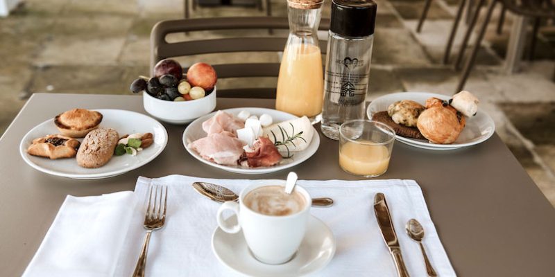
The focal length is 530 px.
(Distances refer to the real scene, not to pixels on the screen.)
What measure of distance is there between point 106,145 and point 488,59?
117 inches

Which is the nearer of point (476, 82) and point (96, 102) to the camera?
point (96, 102)

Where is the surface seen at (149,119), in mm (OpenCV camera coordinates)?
(-262, -39, 1085)

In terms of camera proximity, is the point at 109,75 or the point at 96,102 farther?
the point at 109,75

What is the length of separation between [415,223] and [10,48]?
121 inches

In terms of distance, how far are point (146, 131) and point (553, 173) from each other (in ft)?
6.11

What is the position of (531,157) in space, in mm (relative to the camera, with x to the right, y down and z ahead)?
(1128, 85, 2355)

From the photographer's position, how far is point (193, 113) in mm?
1079

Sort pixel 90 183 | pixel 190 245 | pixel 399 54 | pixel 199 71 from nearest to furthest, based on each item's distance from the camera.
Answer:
pixel 190 245, pixel 90 183, pixel 199 71, pixel 399 54

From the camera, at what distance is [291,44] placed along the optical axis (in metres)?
1.10

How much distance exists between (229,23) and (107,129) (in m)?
0.62

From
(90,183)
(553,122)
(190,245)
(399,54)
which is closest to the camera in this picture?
(190,245)

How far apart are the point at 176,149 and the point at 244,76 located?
22.5 inches

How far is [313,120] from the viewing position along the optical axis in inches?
45.4

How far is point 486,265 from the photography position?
0.74 m

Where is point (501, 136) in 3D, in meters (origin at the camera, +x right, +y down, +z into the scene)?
(1.05, -0.01, 2.49)

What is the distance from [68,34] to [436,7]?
9.06 ft

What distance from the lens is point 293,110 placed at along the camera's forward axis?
115 centimetres

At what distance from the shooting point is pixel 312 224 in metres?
0.77

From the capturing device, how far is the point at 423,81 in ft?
9.93

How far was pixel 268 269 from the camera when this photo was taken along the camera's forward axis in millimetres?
692

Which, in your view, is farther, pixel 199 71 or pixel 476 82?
pixel 476 82

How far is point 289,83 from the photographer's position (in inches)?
44.4
